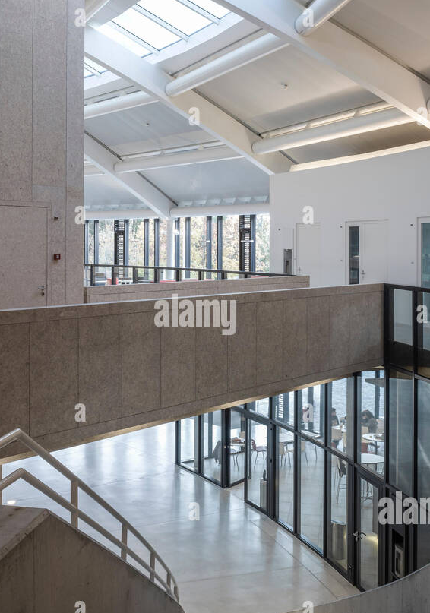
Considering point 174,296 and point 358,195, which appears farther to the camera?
point 358,195

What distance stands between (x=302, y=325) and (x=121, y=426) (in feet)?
13.4

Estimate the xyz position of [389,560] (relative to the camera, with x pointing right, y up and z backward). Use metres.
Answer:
(3.52, -5.14, -14.87)

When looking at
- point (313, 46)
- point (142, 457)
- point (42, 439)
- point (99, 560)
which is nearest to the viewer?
point (99, 560)

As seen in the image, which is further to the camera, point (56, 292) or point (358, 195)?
point (358, 195)

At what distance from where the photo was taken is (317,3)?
14.9m

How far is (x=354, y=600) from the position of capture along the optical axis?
8.31m

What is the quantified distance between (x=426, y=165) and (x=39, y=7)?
33.7 ft

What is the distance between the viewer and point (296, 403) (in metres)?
19.0

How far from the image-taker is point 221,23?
62.5ft

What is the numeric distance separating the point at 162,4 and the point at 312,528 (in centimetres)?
1374

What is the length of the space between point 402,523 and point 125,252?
2853 cm

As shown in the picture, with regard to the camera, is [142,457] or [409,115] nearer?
[409,115]

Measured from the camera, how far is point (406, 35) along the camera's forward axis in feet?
51.1

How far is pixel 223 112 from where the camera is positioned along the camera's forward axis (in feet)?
77.1

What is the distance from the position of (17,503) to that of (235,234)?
56.4 ft

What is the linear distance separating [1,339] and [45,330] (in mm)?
648

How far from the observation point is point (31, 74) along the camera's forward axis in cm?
1119

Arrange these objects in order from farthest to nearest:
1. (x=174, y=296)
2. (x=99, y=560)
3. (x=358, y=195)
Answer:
(x=358, y=195) → (x=174, y=296) → (x=99, y=560)

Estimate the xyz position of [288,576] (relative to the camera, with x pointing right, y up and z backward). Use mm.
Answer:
(1655, -6108, -16545)

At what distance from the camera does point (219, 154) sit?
1050 inches

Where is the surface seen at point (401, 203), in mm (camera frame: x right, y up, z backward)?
(4684, 2560, -19064)

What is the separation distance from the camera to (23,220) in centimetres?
1115
